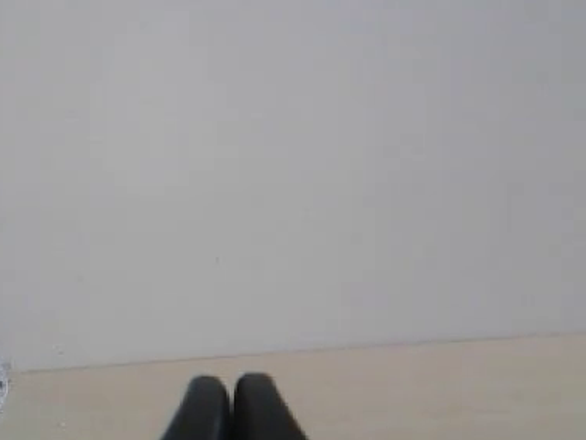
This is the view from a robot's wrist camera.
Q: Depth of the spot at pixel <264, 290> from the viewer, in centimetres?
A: 68.9
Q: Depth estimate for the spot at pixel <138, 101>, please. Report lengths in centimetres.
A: 62.0
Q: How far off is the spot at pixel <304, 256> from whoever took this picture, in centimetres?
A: 68.0
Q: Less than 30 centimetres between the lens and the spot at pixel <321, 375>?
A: no
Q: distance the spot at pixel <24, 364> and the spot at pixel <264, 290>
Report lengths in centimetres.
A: 23.7
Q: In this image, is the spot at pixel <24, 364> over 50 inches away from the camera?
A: no
